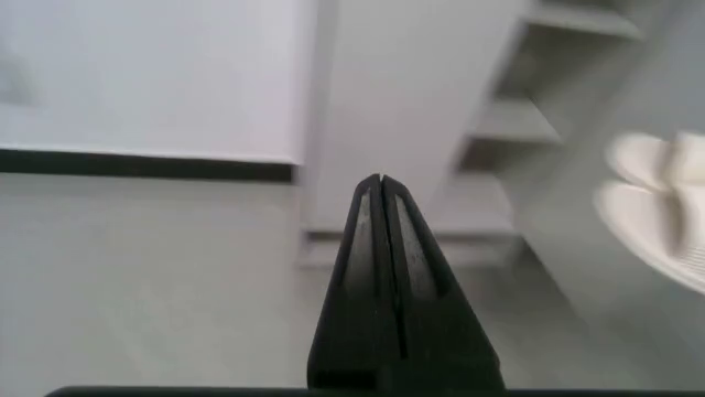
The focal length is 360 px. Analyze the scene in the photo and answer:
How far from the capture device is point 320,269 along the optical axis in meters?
0.593

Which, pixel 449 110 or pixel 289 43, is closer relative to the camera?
pixel 449 110

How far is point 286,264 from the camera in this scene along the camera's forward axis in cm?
58.7

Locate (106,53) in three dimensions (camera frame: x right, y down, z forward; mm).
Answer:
(-319, -193, 461)

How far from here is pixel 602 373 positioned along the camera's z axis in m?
0.592

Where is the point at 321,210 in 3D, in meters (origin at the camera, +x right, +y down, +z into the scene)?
(-0.039, 0.010, 0.463)

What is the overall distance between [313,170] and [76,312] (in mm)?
400

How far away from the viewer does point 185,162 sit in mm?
595

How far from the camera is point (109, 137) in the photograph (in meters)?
0.550

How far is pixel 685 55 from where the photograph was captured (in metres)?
0.338

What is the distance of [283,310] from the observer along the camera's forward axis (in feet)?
1.787

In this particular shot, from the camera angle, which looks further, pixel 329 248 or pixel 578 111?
pixel 329 248

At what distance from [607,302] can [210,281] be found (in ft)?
1.799

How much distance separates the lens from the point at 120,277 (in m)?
0.529

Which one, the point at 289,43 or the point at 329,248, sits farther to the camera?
the point at 329,248

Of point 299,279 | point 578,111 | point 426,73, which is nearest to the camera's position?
point 426,73

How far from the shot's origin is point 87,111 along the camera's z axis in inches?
20.31

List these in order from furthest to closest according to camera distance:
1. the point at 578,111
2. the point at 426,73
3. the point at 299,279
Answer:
the point at 299,279 → the point at 578,111 → the point at 426,73

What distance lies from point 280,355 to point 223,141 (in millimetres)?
343

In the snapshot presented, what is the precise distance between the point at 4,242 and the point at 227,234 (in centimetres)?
31.8

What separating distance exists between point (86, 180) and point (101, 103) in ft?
0.554

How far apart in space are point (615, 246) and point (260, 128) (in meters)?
0.517

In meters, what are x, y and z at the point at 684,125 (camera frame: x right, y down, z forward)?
(0.324, -0.074, 0.343)
